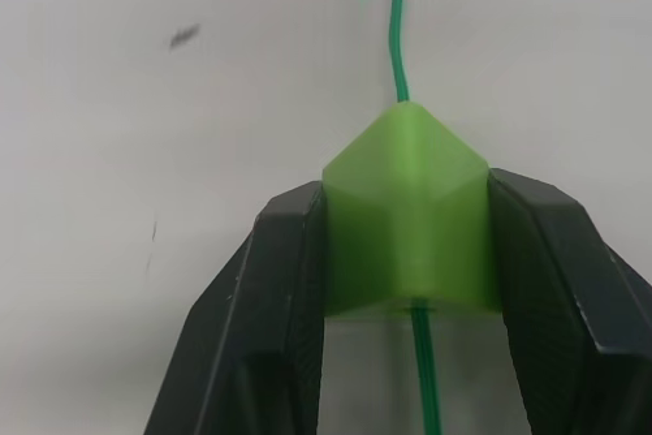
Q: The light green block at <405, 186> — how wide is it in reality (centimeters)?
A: Around 2.8 centimeters.
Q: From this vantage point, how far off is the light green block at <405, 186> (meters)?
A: Around 0.079 meters.
